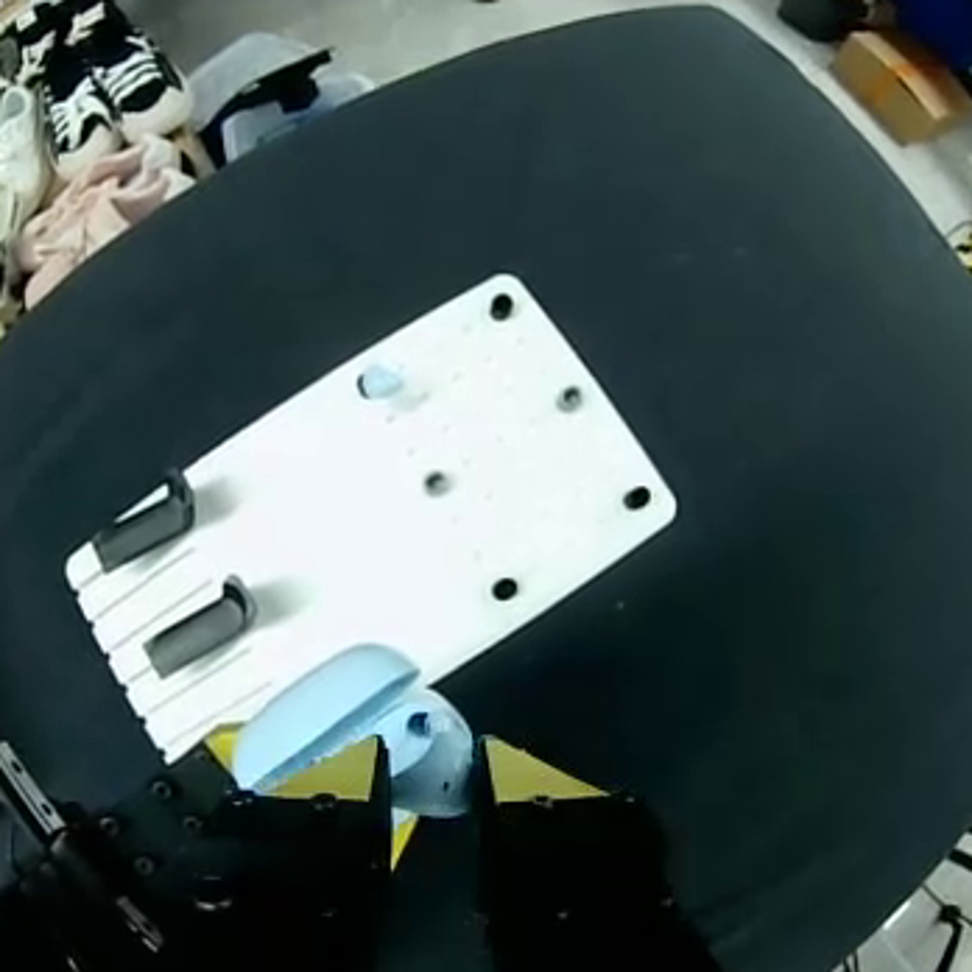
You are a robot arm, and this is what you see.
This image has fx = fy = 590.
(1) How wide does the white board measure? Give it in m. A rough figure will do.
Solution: Approximately 0.16 metres
